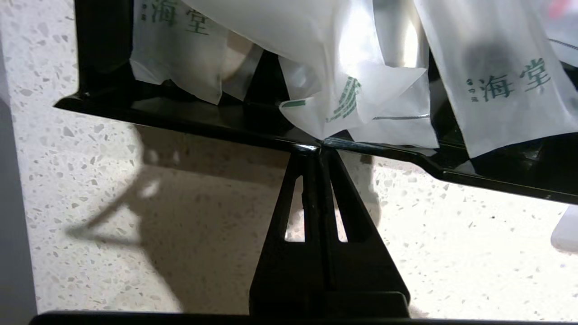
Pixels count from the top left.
<question>Estimate the camera's range to point (115,196).</question>
<answer>16.6 centimetres</answer>
<question>Which sits further from the lens, point (14,25) or point (25,219)?</question>
<answer>point (25,219)</answer>
<question>What's the distance between point (115,196) and point (532,235)?</question>
<answer>25.3 centimetres</answer>
<question>Camera distance of point (108,265)?</question>
<answer>18.4 centimetres</answer>
<question>Estimate how far from the lens point (532,235) is.</question>
<answer>18.3 centimetres</answer>
